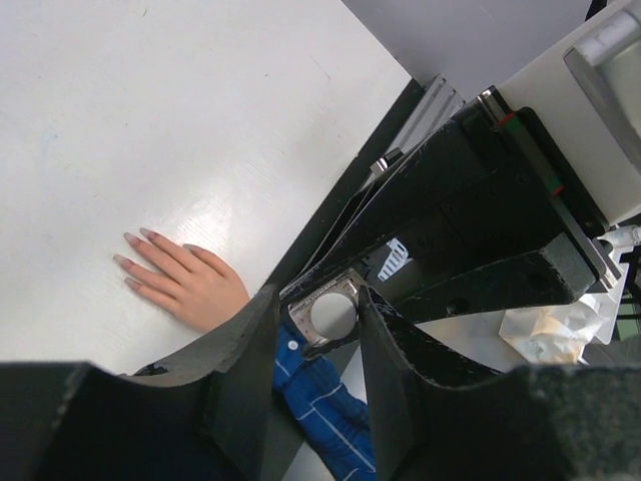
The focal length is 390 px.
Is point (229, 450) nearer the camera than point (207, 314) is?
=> Yes.
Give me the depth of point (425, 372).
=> About 7.0cm from the camera.
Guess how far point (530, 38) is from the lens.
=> That's 60.9cm.
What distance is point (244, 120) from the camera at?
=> Looks like 55.4cm.
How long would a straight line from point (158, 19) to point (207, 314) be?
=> About 39.7cm apart.
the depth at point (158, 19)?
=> Estimated at 52.1cm.
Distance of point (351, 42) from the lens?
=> Approximately 66.2cm.
